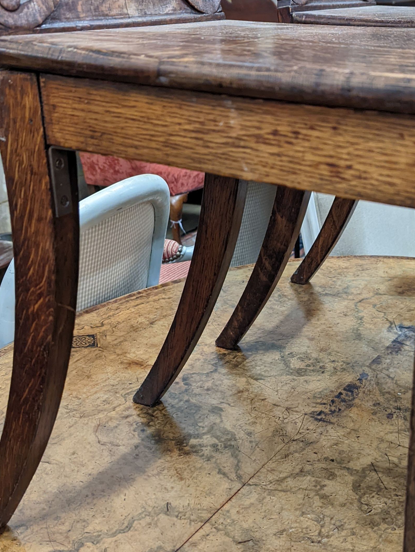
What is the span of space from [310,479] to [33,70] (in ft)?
2.06

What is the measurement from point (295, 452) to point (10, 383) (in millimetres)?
451

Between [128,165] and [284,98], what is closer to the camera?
[284,98]

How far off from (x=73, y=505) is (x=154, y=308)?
619 millimetres

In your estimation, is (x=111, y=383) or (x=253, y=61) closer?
(x=253, y=61)

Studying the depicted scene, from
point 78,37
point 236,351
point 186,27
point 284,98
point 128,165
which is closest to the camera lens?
point 284,98

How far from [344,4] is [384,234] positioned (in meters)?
0.99

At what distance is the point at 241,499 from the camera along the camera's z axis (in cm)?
92

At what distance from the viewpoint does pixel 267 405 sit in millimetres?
1131

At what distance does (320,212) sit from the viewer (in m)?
2.21

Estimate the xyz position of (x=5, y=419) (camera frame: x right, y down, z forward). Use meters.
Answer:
(-0.28, 0.20, 0.97)

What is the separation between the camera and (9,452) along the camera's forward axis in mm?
818

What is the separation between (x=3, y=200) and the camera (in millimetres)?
3811

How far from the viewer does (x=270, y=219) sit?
4.33 ft

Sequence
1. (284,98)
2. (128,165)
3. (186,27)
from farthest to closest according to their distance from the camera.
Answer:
(128,165), (186,27), (284,98)

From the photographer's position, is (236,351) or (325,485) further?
(236,351)

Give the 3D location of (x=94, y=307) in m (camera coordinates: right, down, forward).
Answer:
(-0.24, 0.07, 1.50)

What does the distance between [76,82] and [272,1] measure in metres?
4.65

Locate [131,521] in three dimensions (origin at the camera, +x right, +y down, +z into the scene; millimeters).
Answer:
(-99, 320, 886)

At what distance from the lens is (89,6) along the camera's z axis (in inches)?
34.0

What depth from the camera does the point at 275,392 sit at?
1171 millimetres

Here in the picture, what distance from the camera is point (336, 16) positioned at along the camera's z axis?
44.6 inches

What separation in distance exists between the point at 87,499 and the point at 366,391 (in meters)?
0.51
